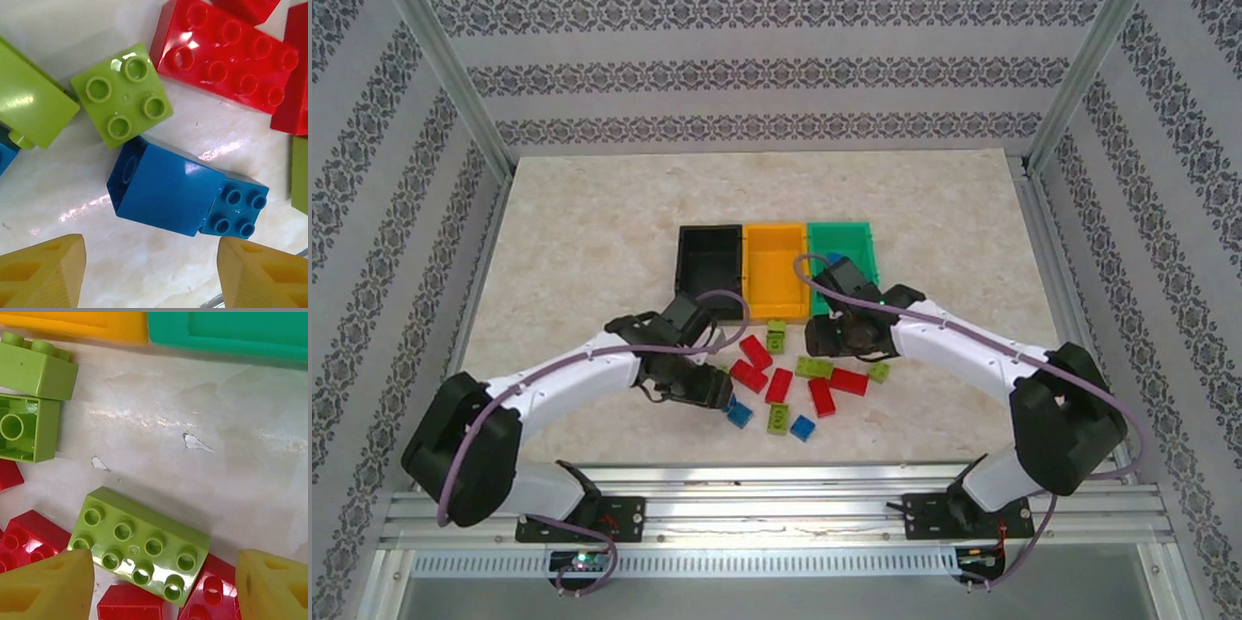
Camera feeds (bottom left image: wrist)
What is the separation between the fingertips and the long lime brick at (139,543)? No need to be exact. Reply in plain English. Answer: Distance from the fingertips to the long lime brick at (139,543): 6cm.
